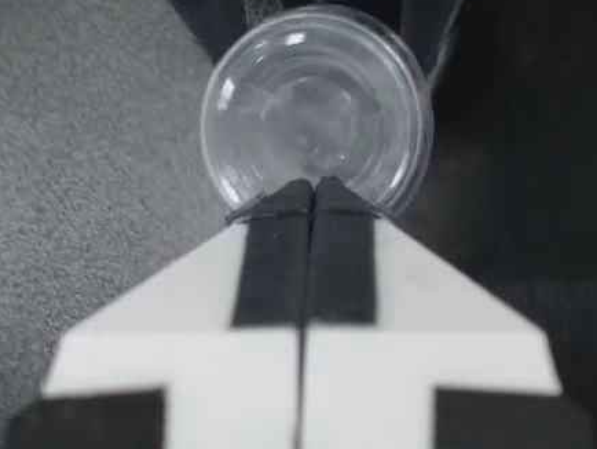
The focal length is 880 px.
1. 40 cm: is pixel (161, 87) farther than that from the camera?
no
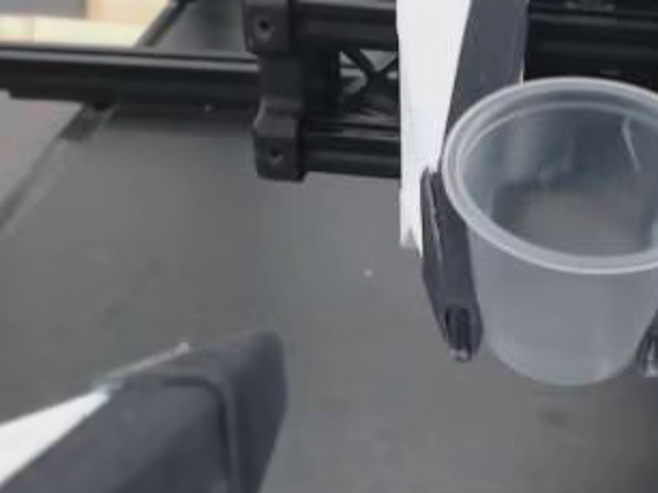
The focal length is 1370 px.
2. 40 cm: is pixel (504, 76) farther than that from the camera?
no
